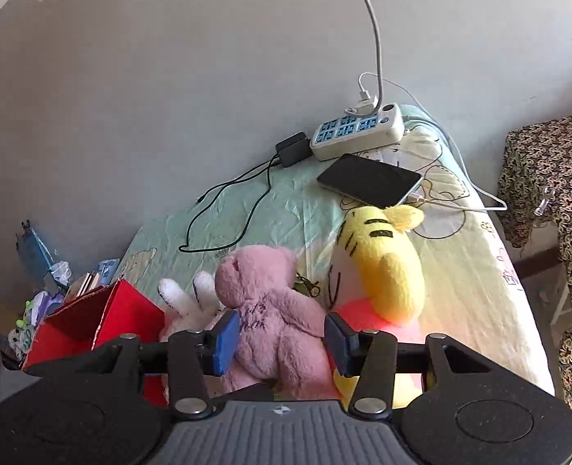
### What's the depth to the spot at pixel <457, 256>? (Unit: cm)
~27.0cm

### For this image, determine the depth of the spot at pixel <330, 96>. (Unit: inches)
~21.5in

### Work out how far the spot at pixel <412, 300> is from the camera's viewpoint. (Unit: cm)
~17.2cm

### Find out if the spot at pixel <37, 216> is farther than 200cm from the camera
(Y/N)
N

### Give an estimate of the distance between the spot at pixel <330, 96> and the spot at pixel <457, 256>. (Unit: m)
~0.404m

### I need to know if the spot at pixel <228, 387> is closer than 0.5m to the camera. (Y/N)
Y

